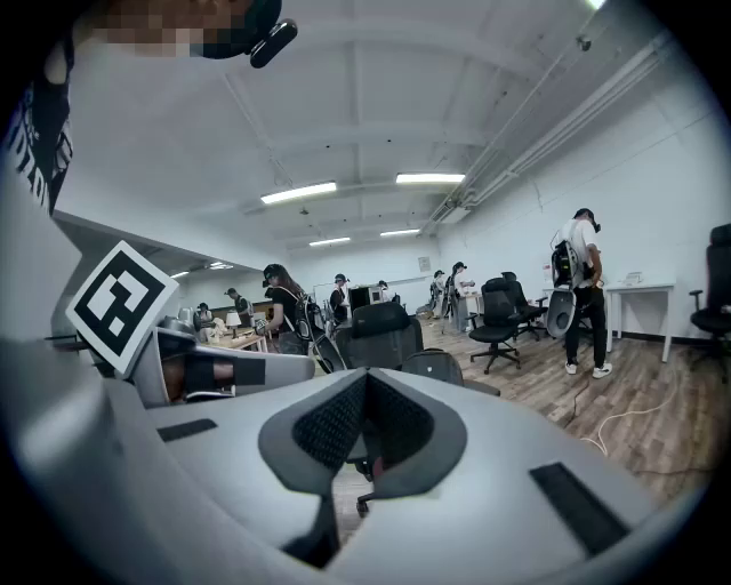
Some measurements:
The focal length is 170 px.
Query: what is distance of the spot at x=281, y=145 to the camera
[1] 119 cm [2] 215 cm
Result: 2
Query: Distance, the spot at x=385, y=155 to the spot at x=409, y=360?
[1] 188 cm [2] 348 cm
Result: 2
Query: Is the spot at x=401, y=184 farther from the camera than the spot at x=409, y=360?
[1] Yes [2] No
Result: 1
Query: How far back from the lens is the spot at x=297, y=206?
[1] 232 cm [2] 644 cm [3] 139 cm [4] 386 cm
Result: 4
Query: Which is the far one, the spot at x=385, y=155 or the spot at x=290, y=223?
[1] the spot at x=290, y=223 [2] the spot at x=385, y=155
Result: 1
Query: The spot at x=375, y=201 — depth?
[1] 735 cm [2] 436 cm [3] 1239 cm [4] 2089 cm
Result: 2
